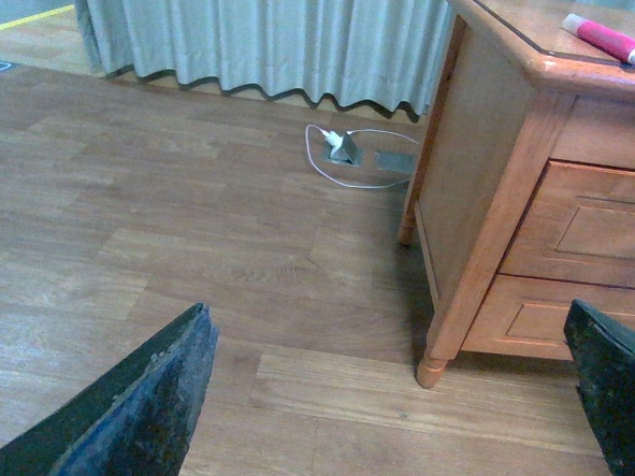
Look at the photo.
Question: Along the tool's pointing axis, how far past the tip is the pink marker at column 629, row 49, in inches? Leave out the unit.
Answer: 11.4

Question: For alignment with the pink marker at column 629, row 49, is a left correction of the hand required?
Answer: No

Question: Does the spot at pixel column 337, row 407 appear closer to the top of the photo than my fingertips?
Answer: No

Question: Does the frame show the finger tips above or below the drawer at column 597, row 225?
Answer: Below

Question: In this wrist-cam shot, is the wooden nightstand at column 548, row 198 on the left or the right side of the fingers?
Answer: right

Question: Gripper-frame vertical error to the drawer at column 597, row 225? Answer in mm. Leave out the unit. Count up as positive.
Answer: -152

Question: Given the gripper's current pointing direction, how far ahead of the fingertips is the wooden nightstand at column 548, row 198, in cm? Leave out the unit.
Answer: 31.7

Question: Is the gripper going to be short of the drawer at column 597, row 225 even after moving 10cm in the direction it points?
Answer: Yes

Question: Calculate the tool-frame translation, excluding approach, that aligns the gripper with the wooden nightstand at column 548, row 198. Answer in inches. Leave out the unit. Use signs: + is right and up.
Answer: [7.9, -4.6]

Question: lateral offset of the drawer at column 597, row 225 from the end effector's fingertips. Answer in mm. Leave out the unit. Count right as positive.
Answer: 264

